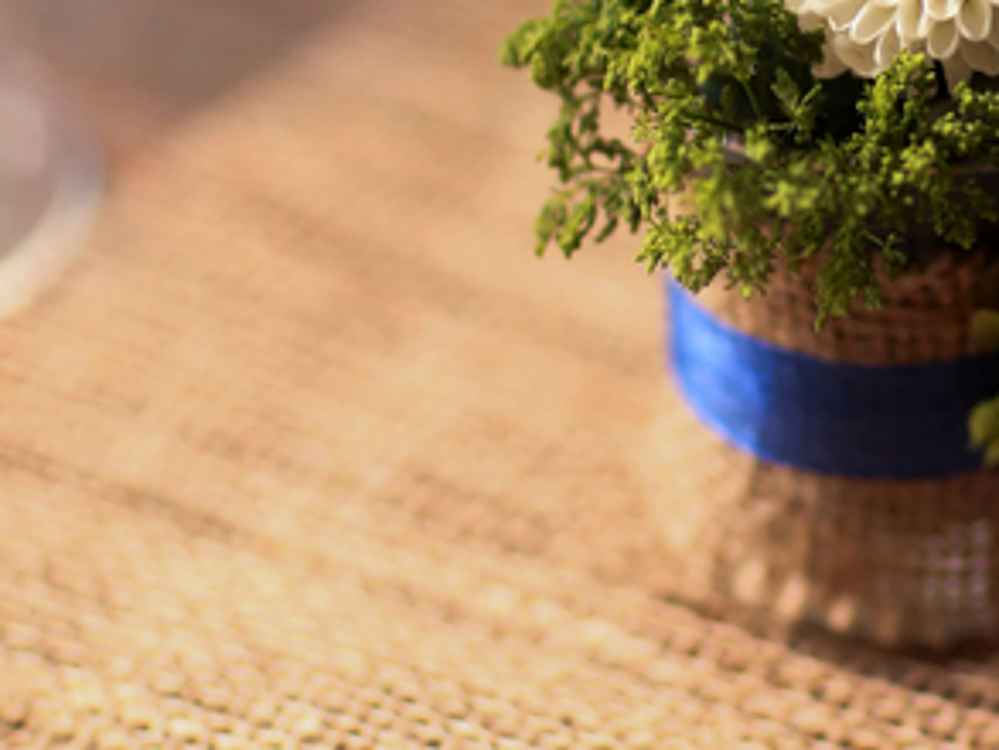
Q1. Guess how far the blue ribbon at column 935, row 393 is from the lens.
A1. approx. 65.2 cm

